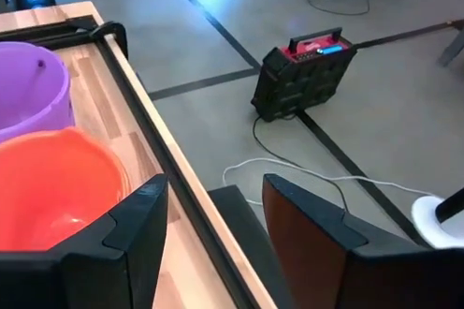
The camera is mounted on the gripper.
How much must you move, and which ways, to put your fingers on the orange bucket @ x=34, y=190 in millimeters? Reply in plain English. 194 mm left, 122 mm down and 207 mm forward to reach the orange bucket.
